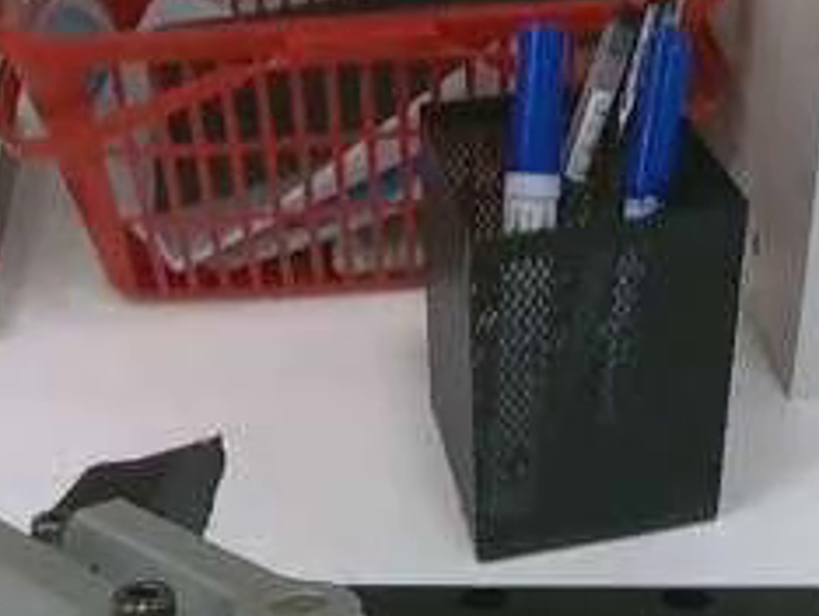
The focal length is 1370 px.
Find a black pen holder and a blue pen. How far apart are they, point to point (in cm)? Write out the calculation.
Black pen holder: at (582, 337), depth ≈ 35.0 cm
Blue pen: at (544, 47), depth ≈ 33.5 cm
Offset across the image ≈ 7.4 cm
Depth offset = 35.0 - 33.5 = 1.5 cm
Distance = sqrt(offset across the image^2 + depth offset^2) = sqrt(7.4^2 + 1.5^2) = 7.6 cm
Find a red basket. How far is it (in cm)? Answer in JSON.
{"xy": [232, 152], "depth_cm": 44.4}
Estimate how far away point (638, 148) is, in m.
0.380
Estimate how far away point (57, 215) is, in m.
0.540
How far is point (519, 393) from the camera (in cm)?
35.6
